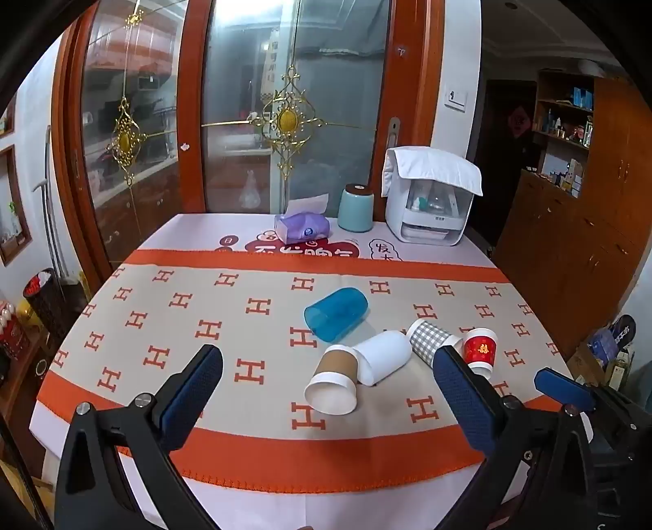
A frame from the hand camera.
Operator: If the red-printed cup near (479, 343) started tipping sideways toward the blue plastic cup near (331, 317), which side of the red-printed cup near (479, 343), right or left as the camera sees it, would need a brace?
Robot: left
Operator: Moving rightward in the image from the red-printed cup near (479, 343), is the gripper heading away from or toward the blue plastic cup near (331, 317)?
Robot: away from
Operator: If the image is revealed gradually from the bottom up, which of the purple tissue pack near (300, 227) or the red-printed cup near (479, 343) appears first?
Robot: the red-printed cup
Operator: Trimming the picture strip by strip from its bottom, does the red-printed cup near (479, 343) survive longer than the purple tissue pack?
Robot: no
